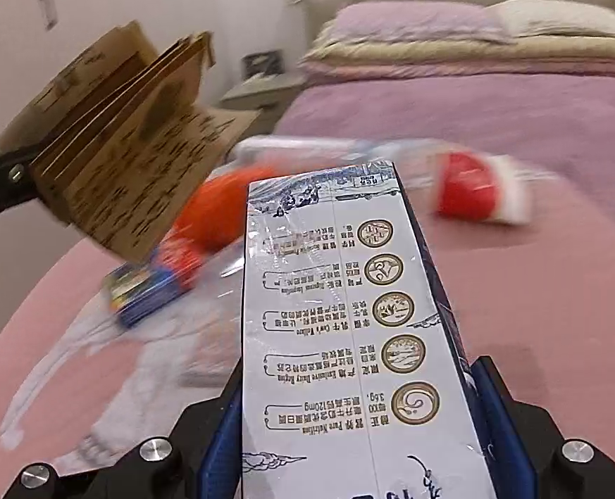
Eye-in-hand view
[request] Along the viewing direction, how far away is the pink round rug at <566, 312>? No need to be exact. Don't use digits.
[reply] twenty-three centimetres
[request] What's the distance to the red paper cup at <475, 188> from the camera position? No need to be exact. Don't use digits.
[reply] thirty-one centimetres
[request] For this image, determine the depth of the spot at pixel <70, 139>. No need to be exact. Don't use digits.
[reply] thirteen centimetres
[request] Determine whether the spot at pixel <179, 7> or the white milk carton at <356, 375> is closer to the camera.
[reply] the white milk carton at <356, 375>
